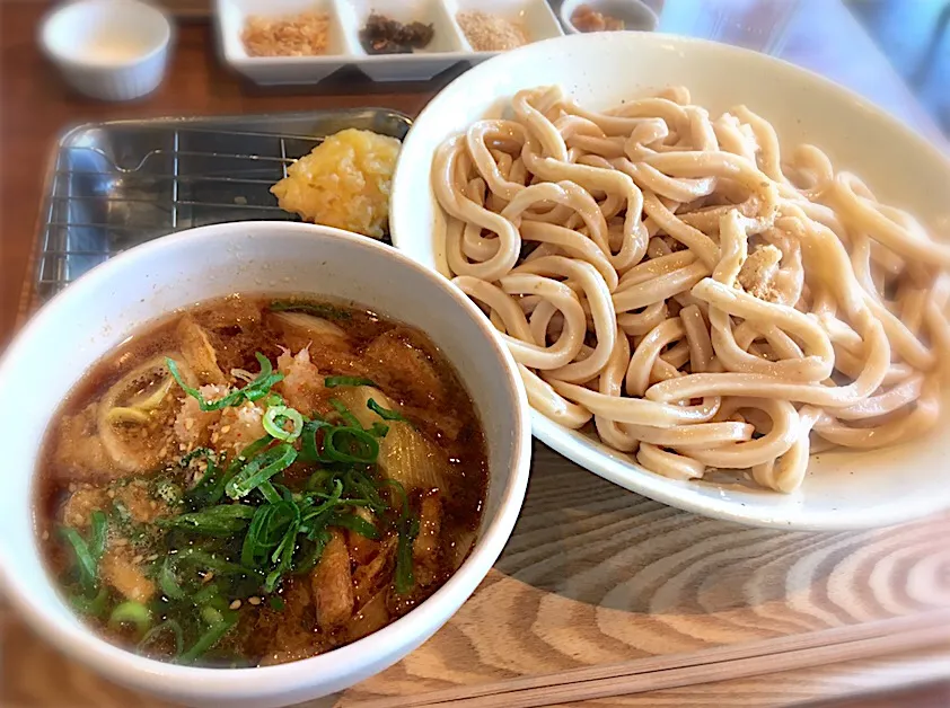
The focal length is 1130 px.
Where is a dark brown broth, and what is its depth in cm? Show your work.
Pixel: (297, 590)
Edge pixels: (40, 532), (476, 424)
Span in pixels = √((476 - 40)² + (532 - 424)²) = 449 px
Real span ≈ 12.5 cm
Distance = focal length × real span / span in pixels = 1130 × 12.5 / 449 = 31.5 cm
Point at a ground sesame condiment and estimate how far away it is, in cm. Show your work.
Pixel: (491, 32)
Edge pixels: (458, 23), (527, 42)
Span in pixels = √((527 - 458)² + (42 - 23)²) = 72 px
Real span ≈ 3.6 cm
Distance = focal length × real span / span in pixels = 1130 × 3.6 / 72 = 56.5 cm
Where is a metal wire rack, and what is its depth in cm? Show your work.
Pixel: (172, 179)
Edge pixels: (43, 227), (402, 115)
Span in pixels = √((402 - 43)² + (227 - 115)²) = 376 px
Real span ≈ 15.1 cm
Distance = focal length × real span / span in pixels = 1130 × 15.1 / 376 = 45.4 cm
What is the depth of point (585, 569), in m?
0.36
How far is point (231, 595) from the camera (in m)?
0.30
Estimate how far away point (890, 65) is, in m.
0.51
